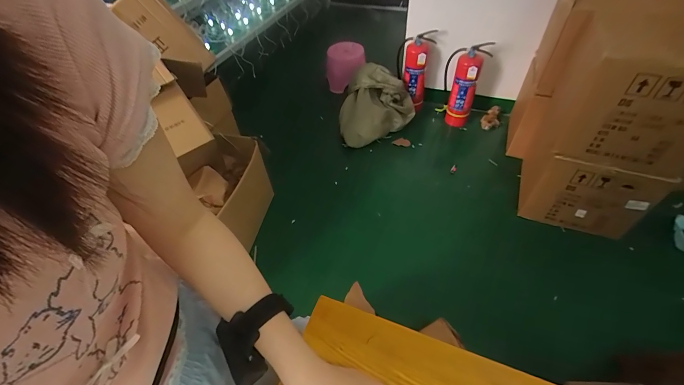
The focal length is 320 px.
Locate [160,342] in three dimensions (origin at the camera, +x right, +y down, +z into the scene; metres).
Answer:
(-0.164, 0.135, 0.288)

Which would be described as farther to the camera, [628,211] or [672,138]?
[628,211]

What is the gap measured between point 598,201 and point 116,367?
1.532 metres

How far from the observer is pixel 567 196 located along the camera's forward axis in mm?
1280

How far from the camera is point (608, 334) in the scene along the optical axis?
1206mm

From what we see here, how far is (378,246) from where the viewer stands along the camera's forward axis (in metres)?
1.527

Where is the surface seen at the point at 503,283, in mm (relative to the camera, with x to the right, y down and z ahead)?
(710, 400, 1401)

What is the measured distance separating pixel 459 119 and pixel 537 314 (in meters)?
1.107

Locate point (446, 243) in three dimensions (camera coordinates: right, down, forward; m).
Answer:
(0.491, 0.239, 1.505)

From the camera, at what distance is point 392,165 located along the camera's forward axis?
1697 millimetres

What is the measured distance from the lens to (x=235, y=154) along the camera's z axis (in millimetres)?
1354

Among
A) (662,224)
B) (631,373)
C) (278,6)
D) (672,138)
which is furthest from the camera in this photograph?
(278,6)

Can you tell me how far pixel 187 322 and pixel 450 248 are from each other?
4.395ft

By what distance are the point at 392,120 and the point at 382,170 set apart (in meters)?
0.361

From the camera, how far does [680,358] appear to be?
2.591 feet

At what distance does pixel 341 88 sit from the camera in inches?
81.45

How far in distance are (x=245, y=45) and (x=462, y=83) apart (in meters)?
1.485

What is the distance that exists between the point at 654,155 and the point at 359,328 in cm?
125.4

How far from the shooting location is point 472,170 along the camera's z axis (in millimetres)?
1668

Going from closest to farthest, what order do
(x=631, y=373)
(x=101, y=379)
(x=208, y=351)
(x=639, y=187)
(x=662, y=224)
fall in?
(x=101, y=379) < (x=208, y=351) < (x=631, y=373) < (x=639, y=187) < (x=662, y=224)

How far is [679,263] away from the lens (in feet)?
3.928

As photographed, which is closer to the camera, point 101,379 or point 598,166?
point 101,379

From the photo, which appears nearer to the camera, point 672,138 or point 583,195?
point 672,138
